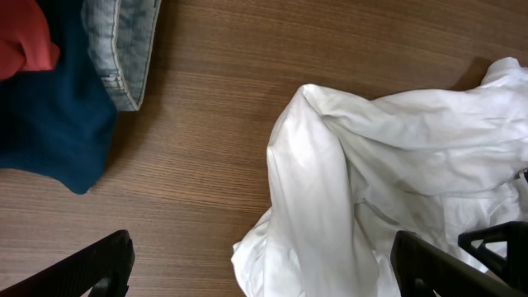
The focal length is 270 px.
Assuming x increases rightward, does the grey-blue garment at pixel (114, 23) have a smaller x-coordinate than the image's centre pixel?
yes

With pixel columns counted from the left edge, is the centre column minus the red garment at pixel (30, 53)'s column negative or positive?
positive

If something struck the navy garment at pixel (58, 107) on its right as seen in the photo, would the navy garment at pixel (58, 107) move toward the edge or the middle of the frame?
the edge

